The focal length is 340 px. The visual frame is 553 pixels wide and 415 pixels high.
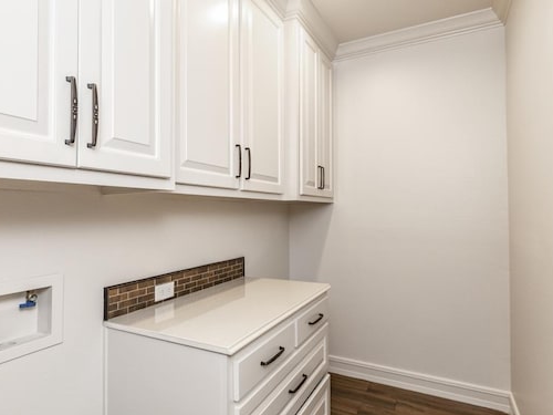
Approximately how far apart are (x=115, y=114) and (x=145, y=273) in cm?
79

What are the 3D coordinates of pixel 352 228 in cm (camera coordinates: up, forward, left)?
(-16, 259, -58)

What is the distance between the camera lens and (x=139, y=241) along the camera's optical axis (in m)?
1.46

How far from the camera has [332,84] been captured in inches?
103

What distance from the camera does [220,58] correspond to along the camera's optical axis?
1.40 meters

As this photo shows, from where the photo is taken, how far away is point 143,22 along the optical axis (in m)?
1.01

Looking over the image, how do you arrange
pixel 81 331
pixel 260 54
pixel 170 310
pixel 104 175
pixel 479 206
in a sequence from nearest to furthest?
1. pixel 104 175
2. pixel 81 331
3. pixel 170 310
4. pixel 260 54
5. pixel 479 206

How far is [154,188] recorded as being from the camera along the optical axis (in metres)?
1.07

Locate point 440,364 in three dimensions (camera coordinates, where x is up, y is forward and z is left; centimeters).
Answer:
(-106, 231, -112)

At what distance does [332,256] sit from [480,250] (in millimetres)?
1005

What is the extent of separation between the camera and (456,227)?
7.42 ft

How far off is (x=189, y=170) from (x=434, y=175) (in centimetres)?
177

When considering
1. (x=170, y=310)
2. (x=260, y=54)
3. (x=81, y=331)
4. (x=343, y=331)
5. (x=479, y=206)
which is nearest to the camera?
(x=81, y=331)

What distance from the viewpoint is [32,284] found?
3.48 ft

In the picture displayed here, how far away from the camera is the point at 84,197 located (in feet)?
4.05

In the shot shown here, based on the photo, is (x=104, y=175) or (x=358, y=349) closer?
(x=104, y=175)

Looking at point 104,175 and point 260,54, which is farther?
point 260,54

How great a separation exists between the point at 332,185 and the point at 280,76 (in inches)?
38.5

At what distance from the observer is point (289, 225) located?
111 inches

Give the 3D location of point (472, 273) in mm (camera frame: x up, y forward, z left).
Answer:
(-433, 2222, -1288)

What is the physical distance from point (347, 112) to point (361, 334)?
1697mm

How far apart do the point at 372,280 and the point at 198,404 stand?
5.69 ft

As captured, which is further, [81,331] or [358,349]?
[358,349]
